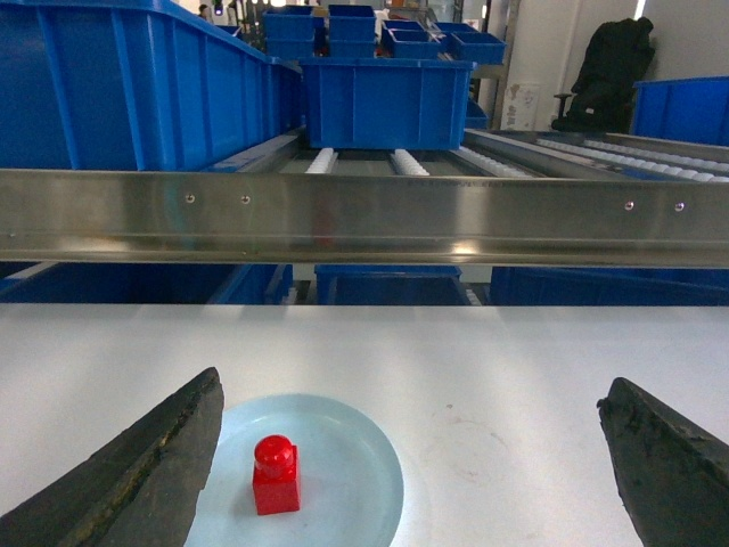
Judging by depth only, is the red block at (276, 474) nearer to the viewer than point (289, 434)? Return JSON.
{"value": true}
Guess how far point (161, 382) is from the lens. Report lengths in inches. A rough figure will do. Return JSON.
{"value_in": 18}
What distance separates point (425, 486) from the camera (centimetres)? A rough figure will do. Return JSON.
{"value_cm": 36}
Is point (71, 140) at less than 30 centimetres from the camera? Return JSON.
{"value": false}
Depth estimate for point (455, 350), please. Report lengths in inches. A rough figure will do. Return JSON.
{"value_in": 20}
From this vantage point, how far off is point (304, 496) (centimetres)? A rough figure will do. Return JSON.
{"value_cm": 34}
